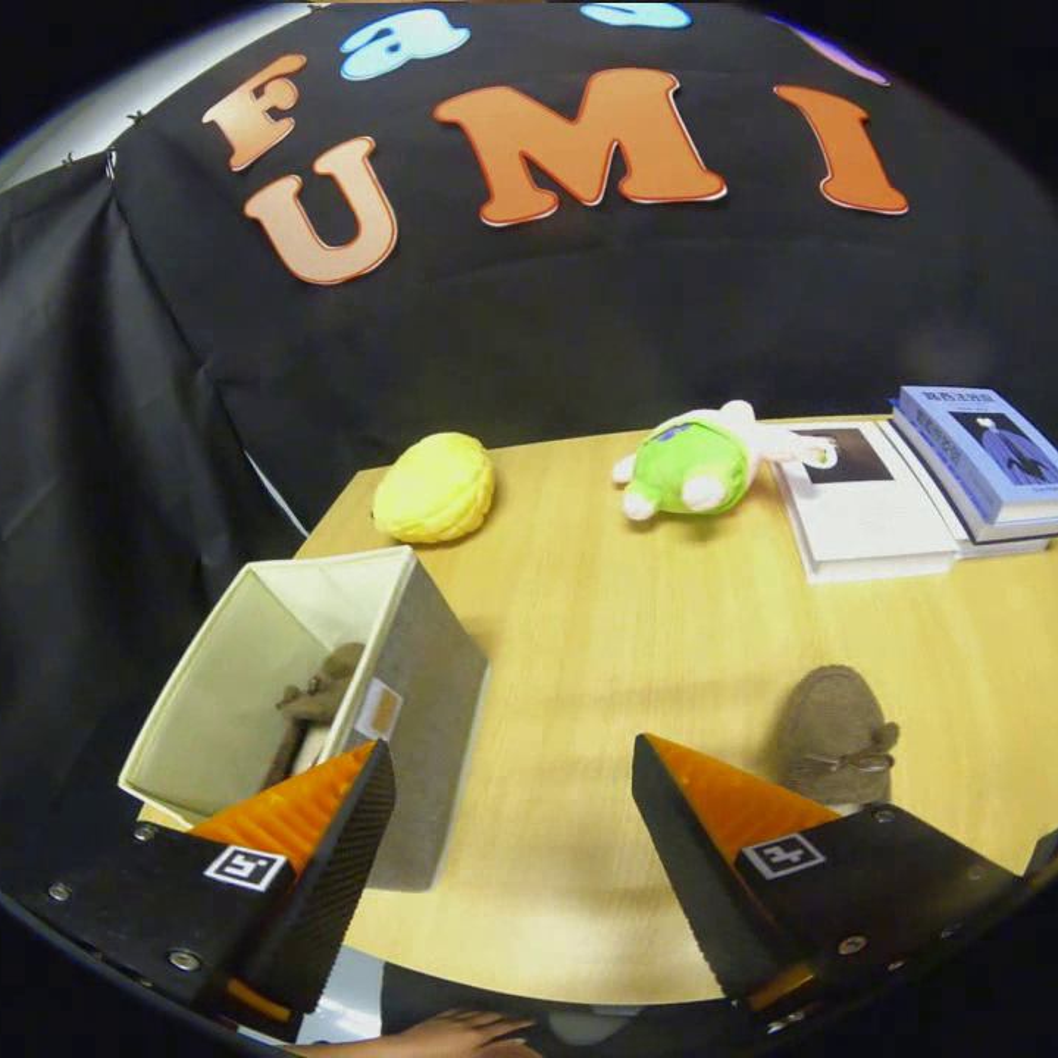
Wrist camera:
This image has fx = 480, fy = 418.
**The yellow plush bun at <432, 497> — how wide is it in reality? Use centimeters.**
14.3cm

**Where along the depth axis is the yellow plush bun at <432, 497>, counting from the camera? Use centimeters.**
55.8cm

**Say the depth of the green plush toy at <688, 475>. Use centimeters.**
42.8cm

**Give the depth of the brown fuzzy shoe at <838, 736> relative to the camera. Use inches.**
8.9in

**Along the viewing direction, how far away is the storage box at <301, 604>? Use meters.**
0.404m

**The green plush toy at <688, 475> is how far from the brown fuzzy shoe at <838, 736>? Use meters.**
0.296m

